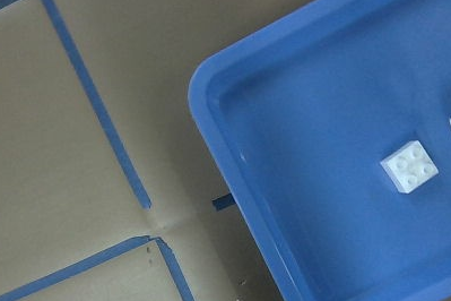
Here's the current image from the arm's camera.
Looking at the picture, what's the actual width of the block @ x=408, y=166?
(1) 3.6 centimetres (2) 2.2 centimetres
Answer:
1
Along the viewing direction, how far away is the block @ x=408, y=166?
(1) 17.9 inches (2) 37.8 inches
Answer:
1
